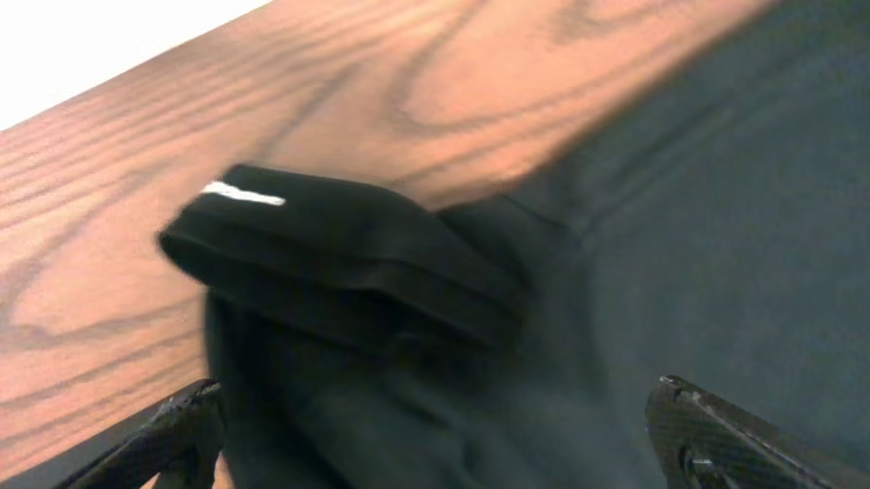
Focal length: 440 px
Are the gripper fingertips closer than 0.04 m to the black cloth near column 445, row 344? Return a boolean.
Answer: False
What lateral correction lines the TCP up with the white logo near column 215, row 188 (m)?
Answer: Best guess: 0.105 m to the left.
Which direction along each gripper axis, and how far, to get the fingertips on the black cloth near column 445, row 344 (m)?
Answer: It's 0.004 m to the right, 0.047 m down and 0.078 m forward in the gripper's frame.
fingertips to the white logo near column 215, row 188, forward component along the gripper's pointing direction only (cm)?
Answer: 12.8 cm from the fingertips.
